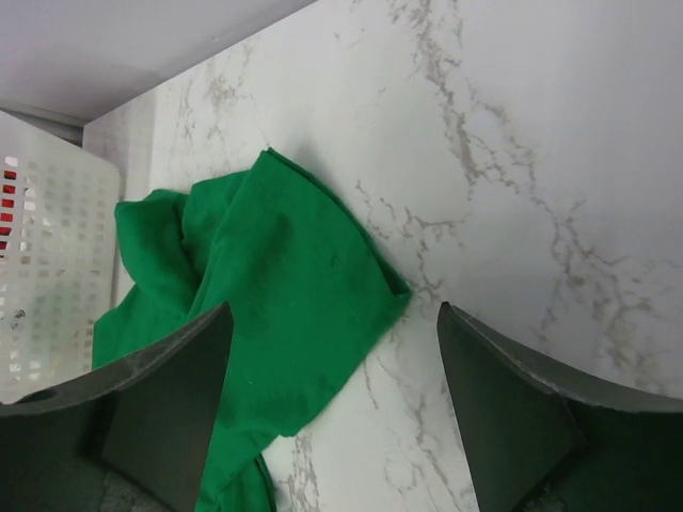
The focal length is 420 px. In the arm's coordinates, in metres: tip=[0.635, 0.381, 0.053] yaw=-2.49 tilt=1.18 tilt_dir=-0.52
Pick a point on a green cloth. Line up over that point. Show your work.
Green cloth: pixel (261, 240)
Going straight down, the gripper lands at: (381, 315)
Error right in the picture: about -0.057 m
Error up in the picture: about 0.037 m
Picture right, in the arm's axes = (cos(yaw), sin(yaw)) = (cos(-2.49), sin(-2.49)) = (-0.795, -0.606)
Picture up, in the arm's axes = (-sin(yaw), cos(yaw)) = (0.606, -0.795)
Move = error right * picture right + error up * picture up = -0.057 * (-0.795, -0.606) + 0.037 * (0.606, -0.795) = (0.068, 0.005) m
Target = tip + move = (0.635, 0.381) + (0.068, 0.005) = (0.703, 0.386) m
Distance to move = sqrt(0.068^2 + 0.005^2) = 0.068 m
Lined up before moving (within 0.02 m)? 0.068 >= 0.02, so no
